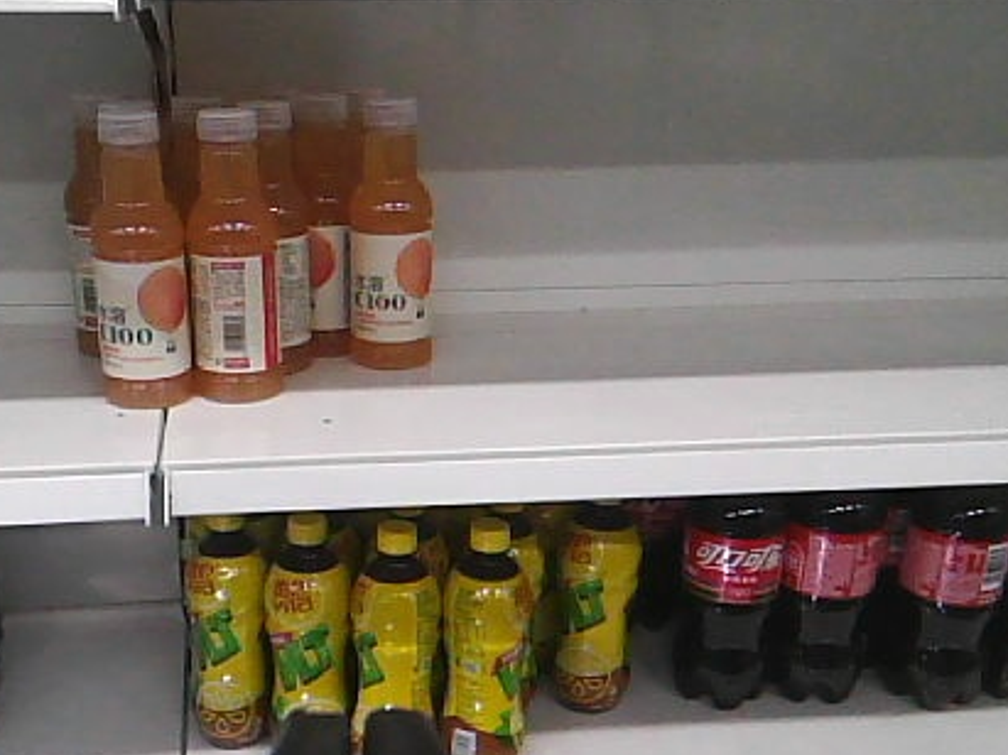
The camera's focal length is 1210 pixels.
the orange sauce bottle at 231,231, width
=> about 5.8 centimeters
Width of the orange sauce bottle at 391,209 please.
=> about 5.9 centimeters
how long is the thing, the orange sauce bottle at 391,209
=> about 19.6 centimeters
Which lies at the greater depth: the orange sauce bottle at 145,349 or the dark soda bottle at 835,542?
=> the dark soda bottle
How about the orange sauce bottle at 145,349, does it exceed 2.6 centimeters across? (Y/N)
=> Y
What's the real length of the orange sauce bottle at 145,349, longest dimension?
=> about 20.2 centimeters
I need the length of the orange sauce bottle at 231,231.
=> about 19.6 centimeters
